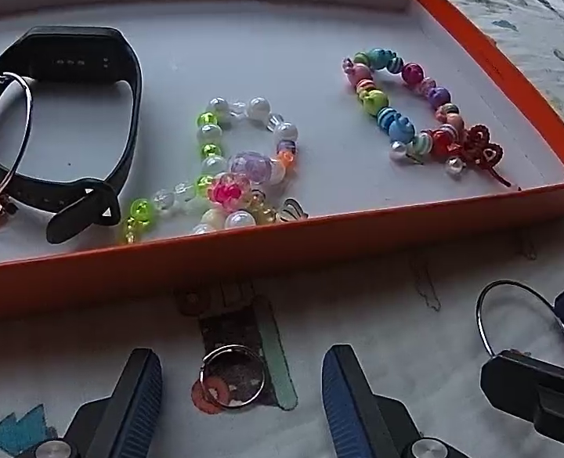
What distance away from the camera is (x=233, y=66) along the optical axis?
8.49 inches

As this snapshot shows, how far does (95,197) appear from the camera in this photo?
133mm

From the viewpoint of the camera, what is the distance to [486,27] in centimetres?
33.6

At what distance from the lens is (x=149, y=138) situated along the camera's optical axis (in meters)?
0.177

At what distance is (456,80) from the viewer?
0.858 ft

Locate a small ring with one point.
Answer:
[232, 376]

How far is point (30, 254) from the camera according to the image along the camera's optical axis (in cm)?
13.6

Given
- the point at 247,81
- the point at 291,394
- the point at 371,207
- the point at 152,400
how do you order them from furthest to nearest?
1. the point at 247,81
2. the point at 371,207
3. the point at 291,394
4. the point at 152,400

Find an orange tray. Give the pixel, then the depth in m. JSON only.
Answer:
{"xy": [164, 273], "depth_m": 0.128}

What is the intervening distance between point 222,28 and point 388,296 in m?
0.162

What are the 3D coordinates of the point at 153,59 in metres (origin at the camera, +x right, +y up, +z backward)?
(-0.059, 0.079, -0.207)

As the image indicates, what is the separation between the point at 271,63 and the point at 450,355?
0.509ft

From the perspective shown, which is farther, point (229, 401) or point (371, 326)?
point (371, 326)

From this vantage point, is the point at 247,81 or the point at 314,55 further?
the point at 314,55

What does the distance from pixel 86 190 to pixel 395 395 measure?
0.112m

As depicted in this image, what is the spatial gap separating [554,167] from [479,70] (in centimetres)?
7.6

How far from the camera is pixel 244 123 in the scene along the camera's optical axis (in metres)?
0.194

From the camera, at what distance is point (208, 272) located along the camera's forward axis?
0.449ft

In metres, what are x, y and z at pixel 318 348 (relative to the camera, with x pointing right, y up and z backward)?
(0.011, -0.036, -0.142)
